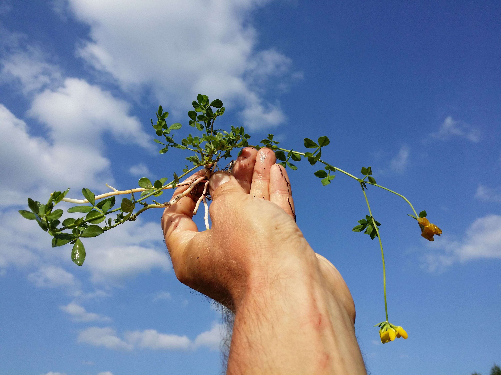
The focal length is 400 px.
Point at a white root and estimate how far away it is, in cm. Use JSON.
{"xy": [118, 192], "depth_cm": 30.3}
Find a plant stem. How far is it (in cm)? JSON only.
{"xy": [349, 175], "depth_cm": 31.3}
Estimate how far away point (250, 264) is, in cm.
22.7
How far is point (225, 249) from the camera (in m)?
0.245
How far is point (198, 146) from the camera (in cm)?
33.1
